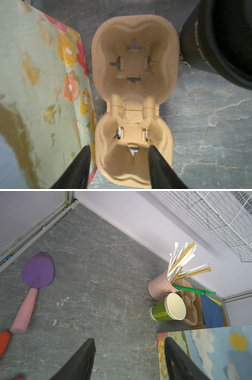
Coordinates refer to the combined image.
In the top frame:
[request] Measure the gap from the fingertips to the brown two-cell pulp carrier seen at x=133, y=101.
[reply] 2.7 inches
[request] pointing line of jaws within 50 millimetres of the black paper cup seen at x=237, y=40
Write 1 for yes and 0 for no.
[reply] 0
